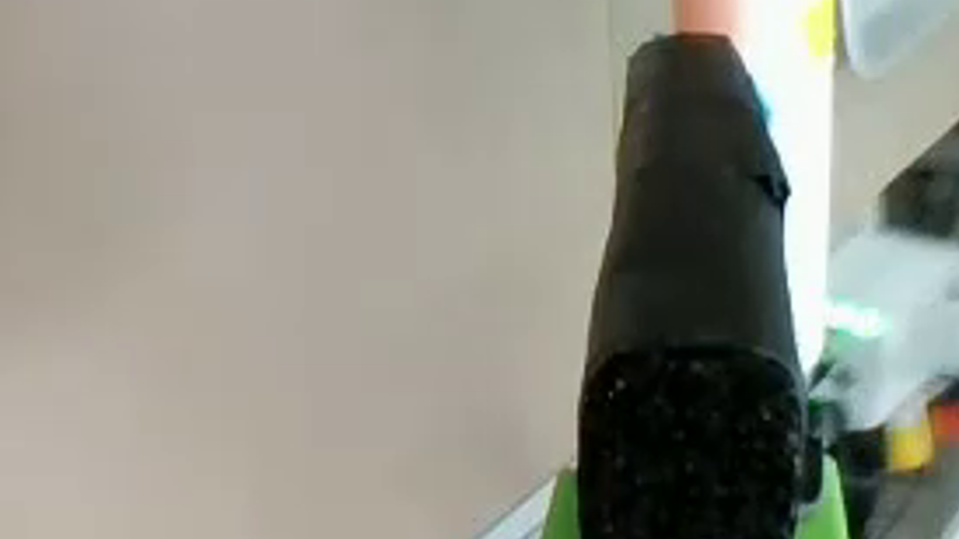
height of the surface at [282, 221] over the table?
~0 mm
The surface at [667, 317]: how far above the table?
~303 mm
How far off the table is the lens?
~361 mm
